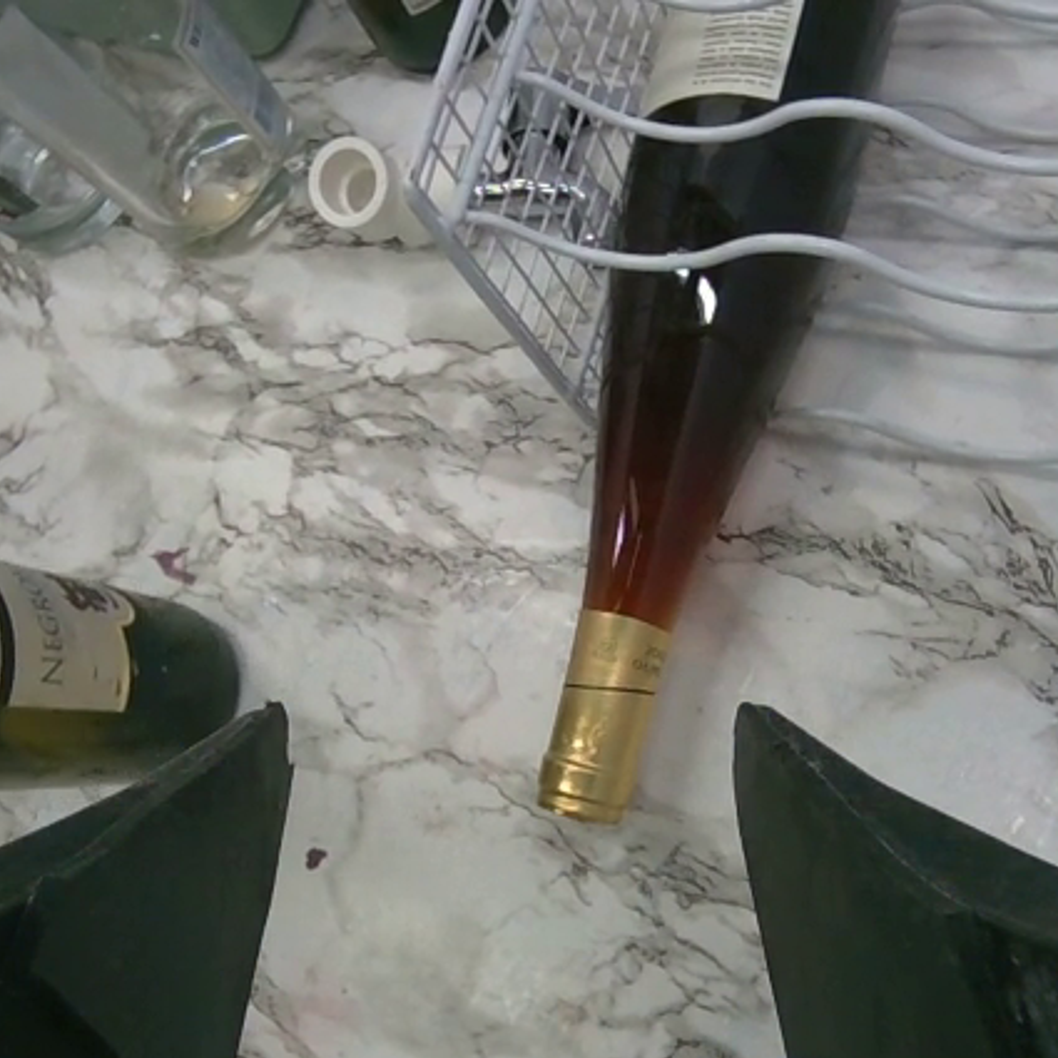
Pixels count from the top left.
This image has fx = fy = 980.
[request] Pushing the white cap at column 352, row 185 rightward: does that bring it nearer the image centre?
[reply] yes
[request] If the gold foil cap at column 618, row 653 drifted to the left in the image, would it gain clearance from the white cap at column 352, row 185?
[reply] no
